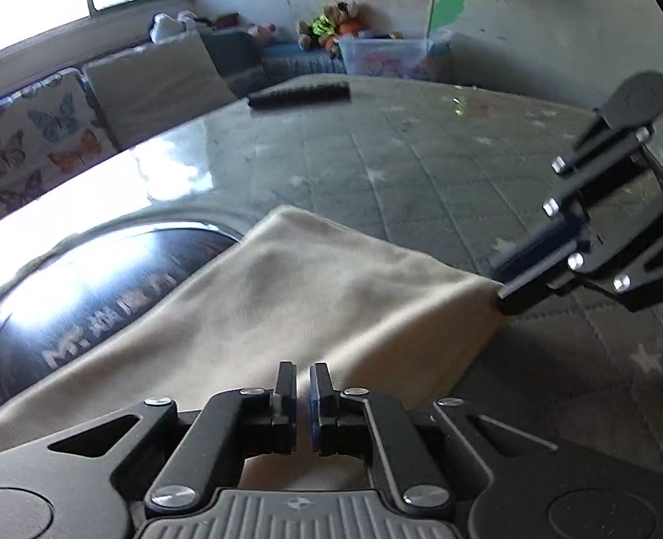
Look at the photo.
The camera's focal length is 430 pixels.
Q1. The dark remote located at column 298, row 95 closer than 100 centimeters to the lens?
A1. yes

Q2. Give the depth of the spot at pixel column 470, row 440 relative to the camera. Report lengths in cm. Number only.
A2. 7.7

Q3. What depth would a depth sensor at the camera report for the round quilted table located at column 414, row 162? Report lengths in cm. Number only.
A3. 40.2

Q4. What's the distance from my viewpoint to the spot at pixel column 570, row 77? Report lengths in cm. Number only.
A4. 133.1

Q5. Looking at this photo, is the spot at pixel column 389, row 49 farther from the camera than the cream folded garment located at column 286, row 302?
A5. yes

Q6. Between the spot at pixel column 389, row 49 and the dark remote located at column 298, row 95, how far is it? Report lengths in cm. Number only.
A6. 109.3

